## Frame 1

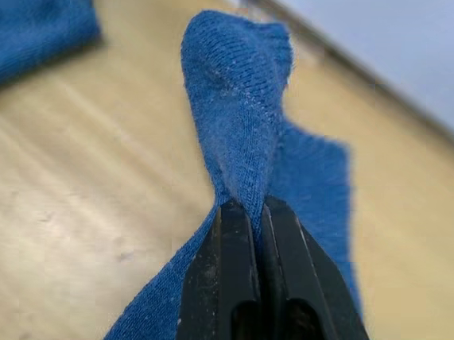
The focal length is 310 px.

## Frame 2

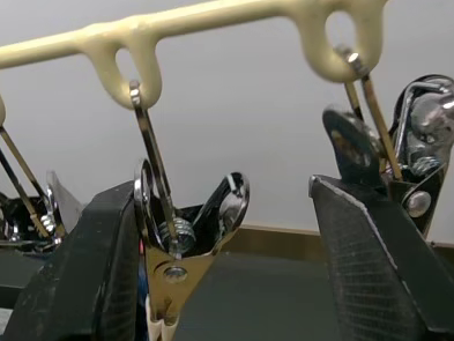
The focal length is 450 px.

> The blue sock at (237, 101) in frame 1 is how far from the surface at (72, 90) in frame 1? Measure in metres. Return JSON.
{"estimate_m": 0.089}
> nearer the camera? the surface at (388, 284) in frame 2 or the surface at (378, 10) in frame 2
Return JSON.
{"estimate": "surface at (388, 284) in frame 2"}
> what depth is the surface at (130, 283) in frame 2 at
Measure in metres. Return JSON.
{"estimate_m": 0.084}
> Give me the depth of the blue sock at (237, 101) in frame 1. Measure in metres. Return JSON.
{"estimate_m": 0.111}
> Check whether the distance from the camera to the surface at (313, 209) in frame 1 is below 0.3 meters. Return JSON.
{"estimate": true}
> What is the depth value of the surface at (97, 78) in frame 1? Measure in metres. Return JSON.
{"estimate_m": 0.154}
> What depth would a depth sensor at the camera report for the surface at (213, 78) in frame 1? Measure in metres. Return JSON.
{"estimate_m": 0.121}
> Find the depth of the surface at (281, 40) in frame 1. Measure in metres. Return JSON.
{"estimate_m": 0.143}
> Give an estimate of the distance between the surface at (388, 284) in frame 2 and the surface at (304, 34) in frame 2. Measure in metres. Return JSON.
{"estimate_m": 0.056}
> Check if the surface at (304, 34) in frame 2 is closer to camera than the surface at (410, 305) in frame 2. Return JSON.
{"estimate": false}
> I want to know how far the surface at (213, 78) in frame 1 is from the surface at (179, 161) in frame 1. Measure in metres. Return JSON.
{"estimate_m": 0.041}
